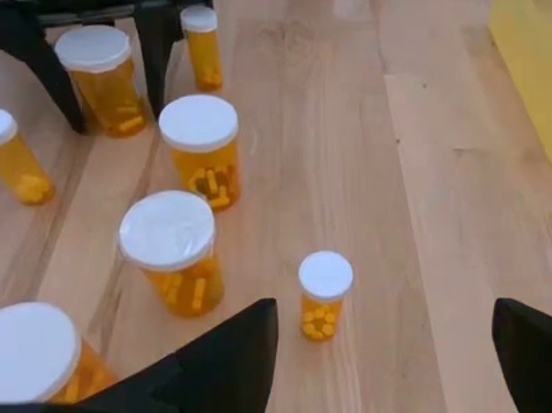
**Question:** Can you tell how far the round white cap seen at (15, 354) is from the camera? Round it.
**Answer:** Relative to the camera, the round white cap seen at (15, 354) sits at a depth of 17 cm.

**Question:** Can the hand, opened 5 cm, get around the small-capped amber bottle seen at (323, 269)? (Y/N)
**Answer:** Y

